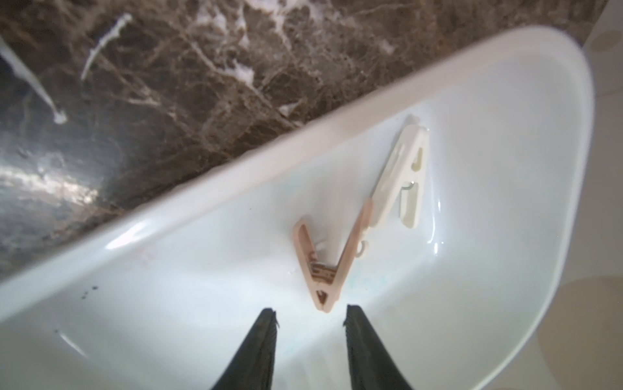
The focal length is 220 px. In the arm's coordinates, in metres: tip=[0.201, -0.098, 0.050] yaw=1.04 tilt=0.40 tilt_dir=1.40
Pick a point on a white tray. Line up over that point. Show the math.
White tray: at (453, 285)
Where the gripper would land: (288, 263)
Gap right in the image ~ 0.111 m
Gap up in the image ~ -0.027 m
Image right, in the arm's axes = (cos(yaw), sin(yaw)) = (cos(1.04), sin(1.04)) = (0.506, 0.862)
Image up, in the arm's axes = (-sin(yaw), cos(yaw)) = (-0.862, 0.506)
Move = gap right * image right + gap up * image up = 0.111 * (0.506, 0.862) + (-0.027) * (-0.862, 0.506) = (0.079, 0.082) m
Target = tip + move = (0.201, -0.098) + (0.079, 0.082) = (0.280, -0.016) m
Distance to move = sqrt(0.079**2 + 0.082**2) = 0.114 m
Lined up before the move (within 0.02 m)? 0.114 >= 0.02, so no
